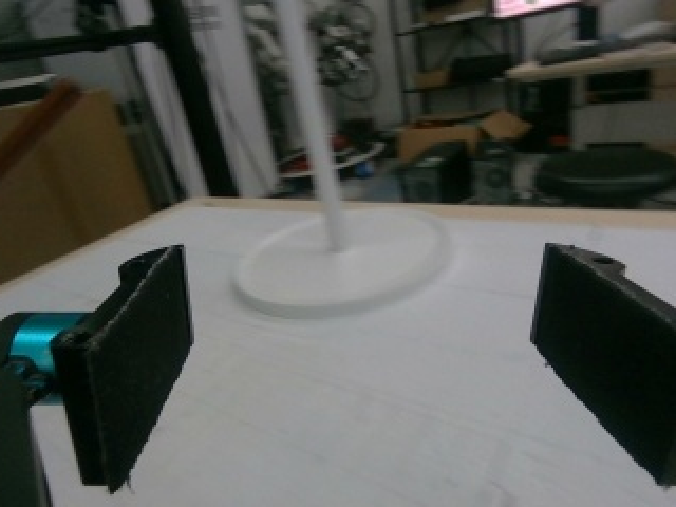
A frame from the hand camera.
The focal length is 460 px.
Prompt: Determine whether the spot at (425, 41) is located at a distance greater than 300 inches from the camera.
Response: no

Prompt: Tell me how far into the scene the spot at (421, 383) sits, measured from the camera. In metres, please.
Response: Maybe 0.272 metres.

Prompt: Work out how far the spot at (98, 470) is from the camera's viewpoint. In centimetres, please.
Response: The spot at (98, 470) sits about 6.4 centimetres away.

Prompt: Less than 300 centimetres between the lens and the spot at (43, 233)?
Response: yes

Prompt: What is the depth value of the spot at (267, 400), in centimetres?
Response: Approximately 28.1 centimetres.

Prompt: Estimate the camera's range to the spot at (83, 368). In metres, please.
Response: The depth is 0.061 metres.

